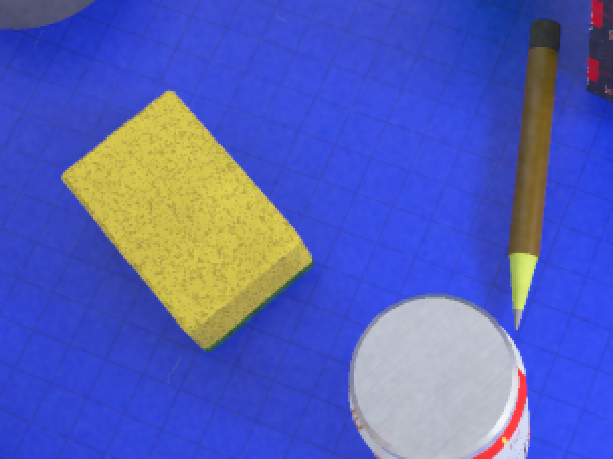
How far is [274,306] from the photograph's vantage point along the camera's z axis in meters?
0.63

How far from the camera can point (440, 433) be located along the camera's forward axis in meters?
0.48

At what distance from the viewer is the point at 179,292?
1.969 feet

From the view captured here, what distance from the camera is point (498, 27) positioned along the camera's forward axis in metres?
0.66

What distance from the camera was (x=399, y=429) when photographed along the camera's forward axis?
48.2 cm

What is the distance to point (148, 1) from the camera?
2.269 ft

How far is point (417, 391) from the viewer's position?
485mm
